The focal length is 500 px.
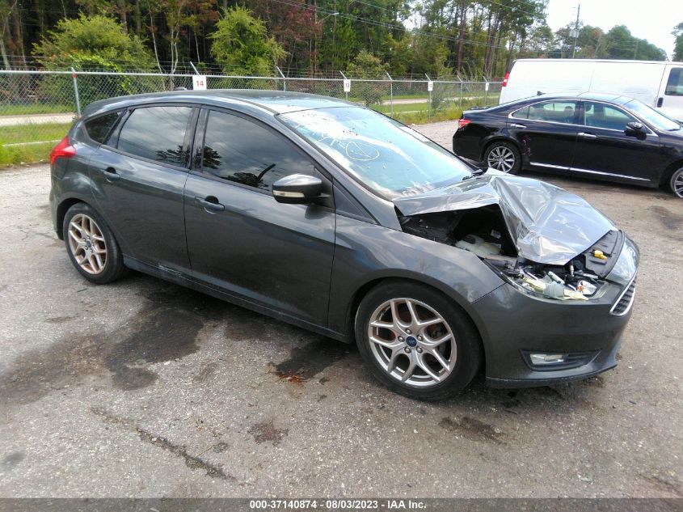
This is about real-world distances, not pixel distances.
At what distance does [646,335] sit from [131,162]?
4.04m

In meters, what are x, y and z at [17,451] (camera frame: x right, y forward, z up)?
(-1.57, 2.41, -0.95)

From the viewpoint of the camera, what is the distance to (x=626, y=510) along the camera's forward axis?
2135mm

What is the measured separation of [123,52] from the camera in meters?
20.5

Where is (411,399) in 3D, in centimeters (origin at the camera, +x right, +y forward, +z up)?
(40, 285, -82)

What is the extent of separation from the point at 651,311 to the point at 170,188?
12.6 feet

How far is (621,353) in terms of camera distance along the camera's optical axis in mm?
3385

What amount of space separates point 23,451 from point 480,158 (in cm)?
838

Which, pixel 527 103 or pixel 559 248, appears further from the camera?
pixel 527 103

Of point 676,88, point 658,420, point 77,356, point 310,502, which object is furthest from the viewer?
point 676,88

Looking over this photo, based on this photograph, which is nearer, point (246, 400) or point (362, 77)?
point (246, 400)

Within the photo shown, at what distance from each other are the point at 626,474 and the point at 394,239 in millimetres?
1579

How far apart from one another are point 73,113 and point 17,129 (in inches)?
47.1

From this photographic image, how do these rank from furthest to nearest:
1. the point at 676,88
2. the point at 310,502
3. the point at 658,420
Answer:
the point at 676,88 → the point at 658,420 → the point at 310,502

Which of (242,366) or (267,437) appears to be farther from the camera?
(242,366)

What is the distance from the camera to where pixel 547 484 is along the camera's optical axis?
2.27 meters

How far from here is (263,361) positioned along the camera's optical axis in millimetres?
3225

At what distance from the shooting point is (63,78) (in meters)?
10.8

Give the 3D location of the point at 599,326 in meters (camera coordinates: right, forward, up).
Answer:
(1.34, 2.58, -0.36)

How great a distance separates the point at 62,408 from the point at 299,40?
42352mm

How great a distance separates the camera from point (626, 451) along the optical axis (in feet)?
8.13

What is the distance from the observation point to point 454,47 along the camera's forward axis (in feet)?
205

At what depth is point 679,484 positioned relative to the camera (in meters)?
2.27
